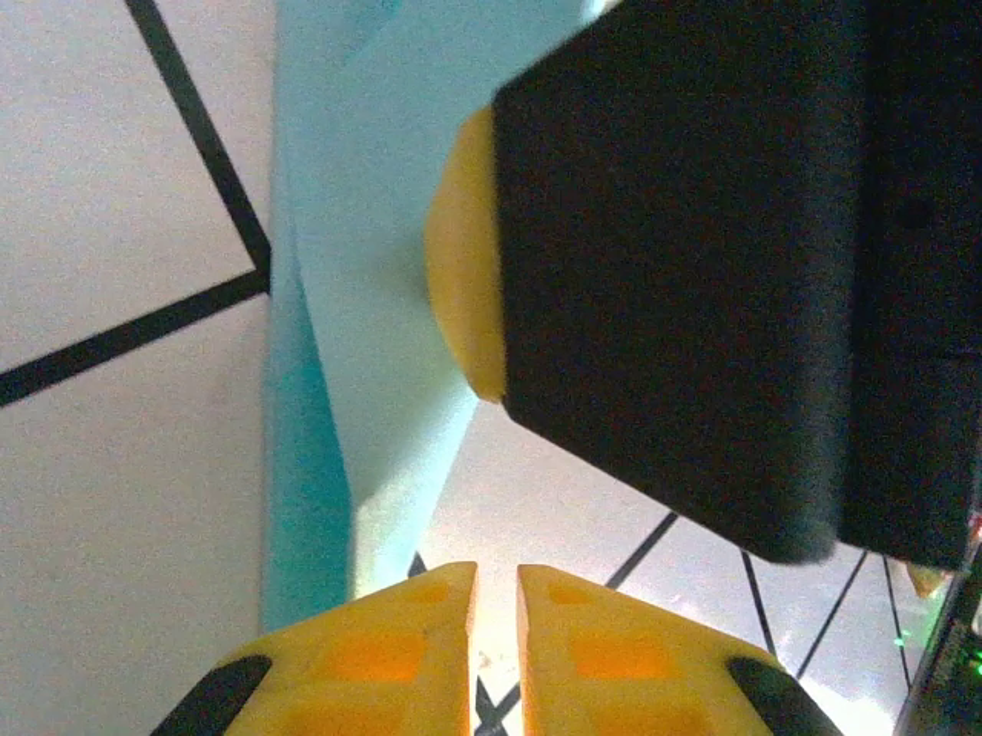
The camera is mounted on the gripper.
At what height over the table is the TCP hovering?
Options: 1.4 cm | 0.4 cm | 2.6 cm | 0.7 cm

2.6 cm

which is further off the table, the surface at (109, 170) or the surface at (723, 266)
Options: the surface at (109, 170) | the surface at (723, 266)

the surface at (723, 266)

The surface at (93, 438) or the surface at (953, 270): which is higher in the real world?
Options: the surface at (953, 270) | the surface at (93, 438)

the surface at (953, 270)

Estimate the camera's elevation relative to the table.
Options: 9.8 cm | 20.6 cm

9.8 cm

